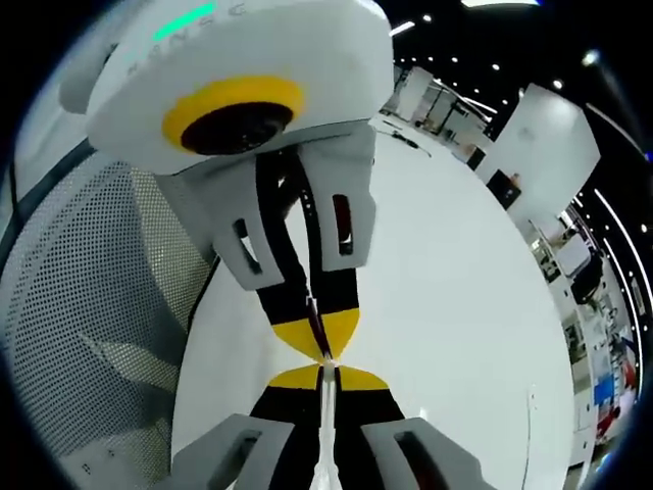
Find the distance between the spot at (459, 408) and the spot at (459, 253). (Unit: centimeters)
32

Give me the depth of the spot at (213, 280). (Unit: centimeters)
21

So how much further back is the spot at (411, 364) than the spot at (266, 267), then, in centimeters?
13

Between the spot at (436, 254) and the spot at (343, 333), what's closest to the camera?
spot at (343, 333)

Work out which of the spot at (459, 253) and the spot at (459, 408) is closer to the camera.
spot at (459, 408)

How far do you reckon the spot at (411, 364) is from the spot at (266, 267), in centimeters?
22

